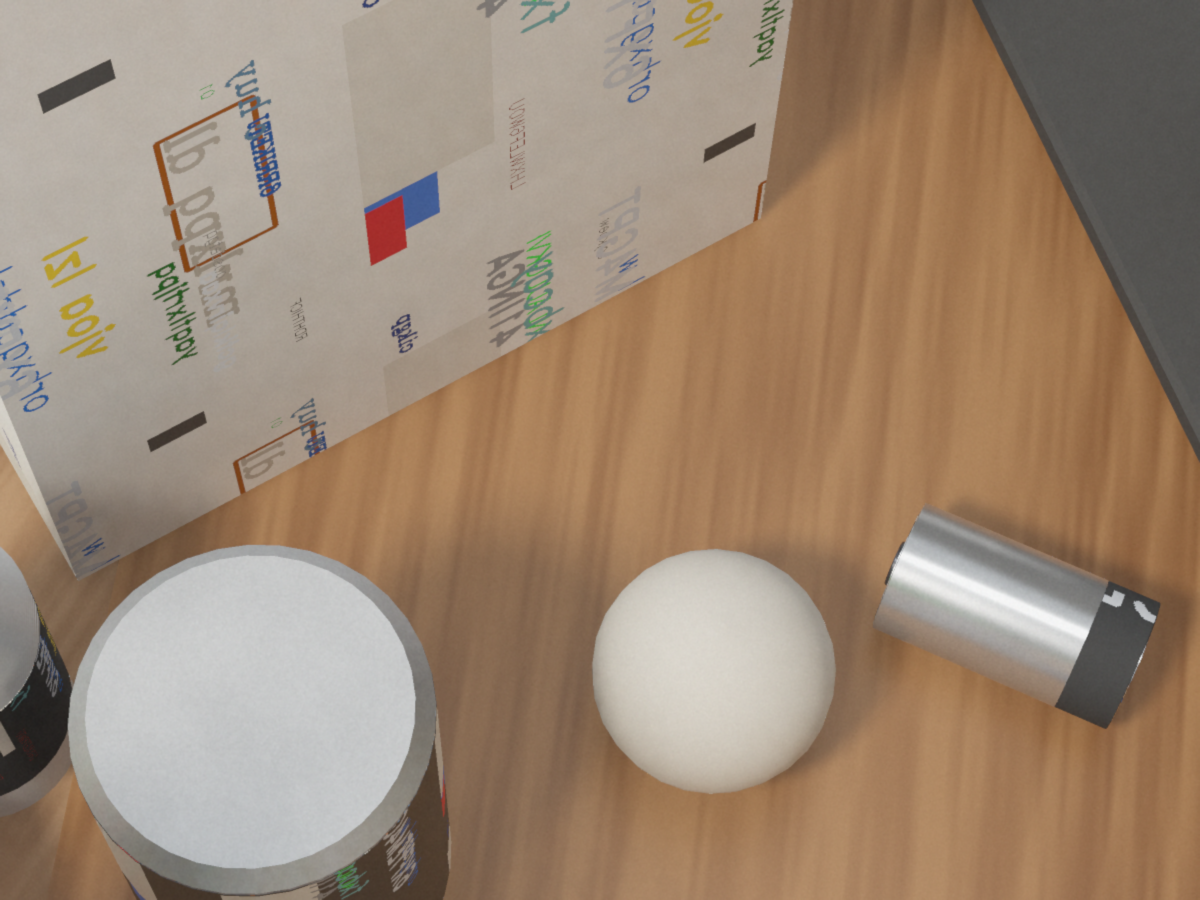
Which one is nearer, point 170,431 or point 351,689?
point 351,689

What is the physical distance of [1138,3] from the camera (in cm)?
74.5

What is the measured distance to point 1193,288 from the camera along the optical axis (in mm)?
710

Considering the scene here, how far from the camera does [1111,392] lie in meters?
0.708

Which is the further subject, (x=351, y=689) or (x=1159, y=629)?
(x=1159, y=629)

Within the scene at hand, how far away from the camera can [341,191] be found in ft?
1.937

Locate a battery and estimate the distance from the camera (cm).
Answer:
(1016, 615), 64.9 cm

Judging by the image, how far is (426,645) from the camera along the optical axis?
67.7cm

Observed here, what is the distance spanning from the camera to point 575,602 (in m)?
0.682

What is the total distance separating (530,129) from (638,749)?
0.143 metres

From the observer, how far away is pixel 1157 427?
704mm

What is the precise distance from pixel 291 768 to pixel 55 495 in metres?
0.120

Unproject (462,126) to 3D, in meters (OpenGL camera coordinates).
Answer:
(-0.030, 0.070, -0.596)

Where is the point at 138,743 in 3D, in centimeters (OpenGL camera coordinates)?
(-9.2, -5.8, -55.0)

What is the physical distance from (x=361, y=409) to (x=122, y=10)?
21.0 centimetres

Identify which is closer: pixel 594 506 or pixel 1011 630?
pixel 1011 630

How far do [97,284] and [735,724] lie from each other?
0.565 ft

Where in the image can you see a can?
(263, 735)

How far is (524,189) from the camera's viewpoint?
63.7 centimetres
